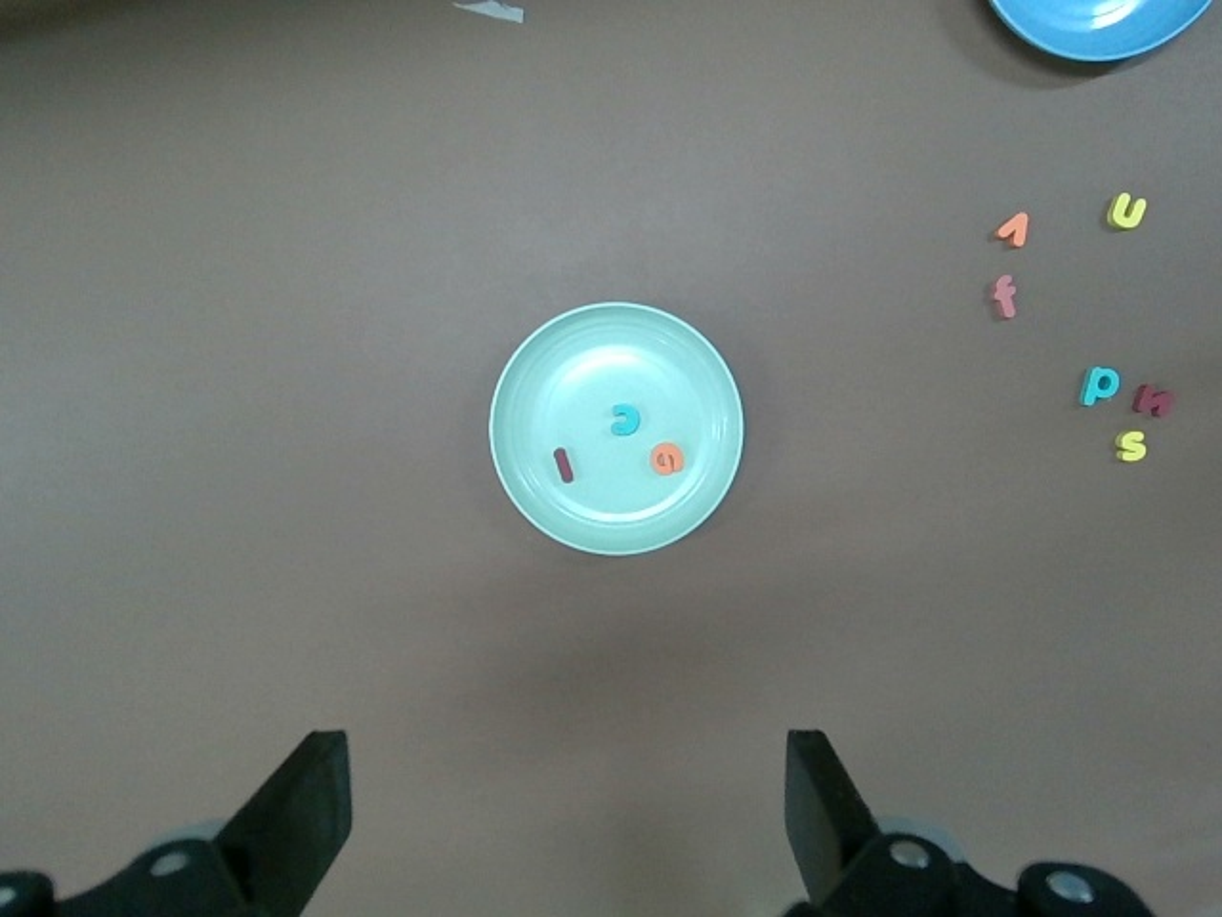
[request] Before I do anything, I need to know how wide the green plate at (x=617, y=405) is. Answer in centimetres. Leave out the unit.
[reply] 19.5
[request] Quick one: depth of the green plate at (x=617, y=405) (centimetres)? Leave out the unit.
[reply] 59.2
